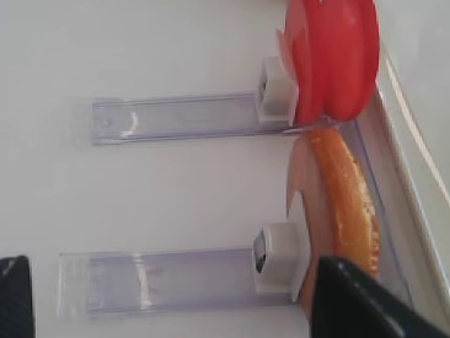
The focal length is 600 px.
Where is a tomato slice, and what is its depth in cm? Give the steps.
Pixel: (351, 32)
Opposite edges: (324, 51), (379, 49)
Apparent span = sqrt((379 - 324)^2 + (51 - 49)^2) = 55 px
Physical span ≈ 3.0 cm
Depth = focal length * physical span / apparent span = 600 * 3.0 / 55 = 32.7 cm
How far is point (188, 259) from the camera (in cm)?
33.6
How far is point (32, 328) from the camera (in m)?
0.121
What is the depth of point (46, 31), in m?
0.450
